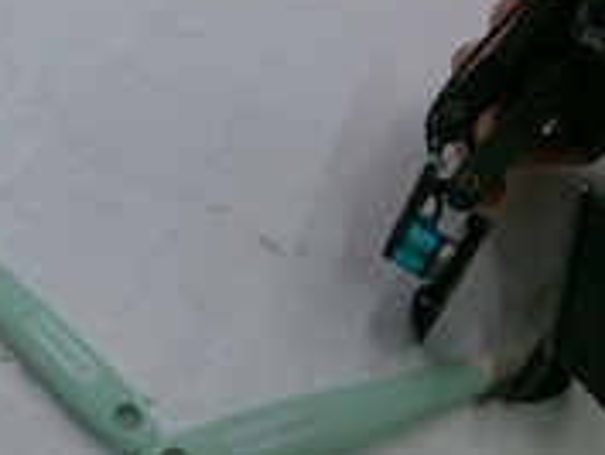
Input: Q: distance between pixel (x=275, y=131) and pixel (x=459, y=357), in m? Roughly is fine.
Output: Best guess: 0.11 meters.
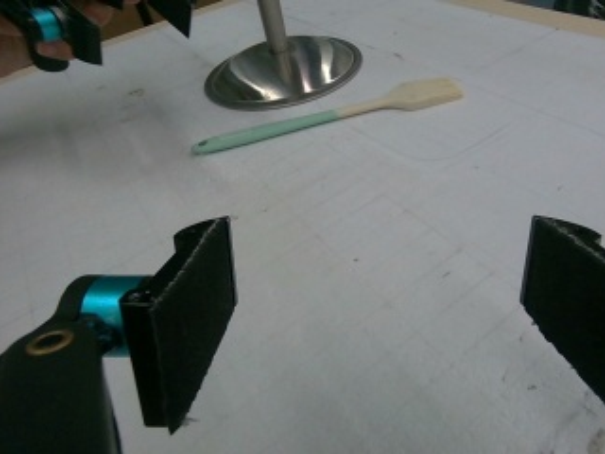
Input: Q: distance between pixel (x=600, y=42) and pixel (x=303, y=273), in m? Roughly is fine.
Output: Best guess: 0.33 meters.
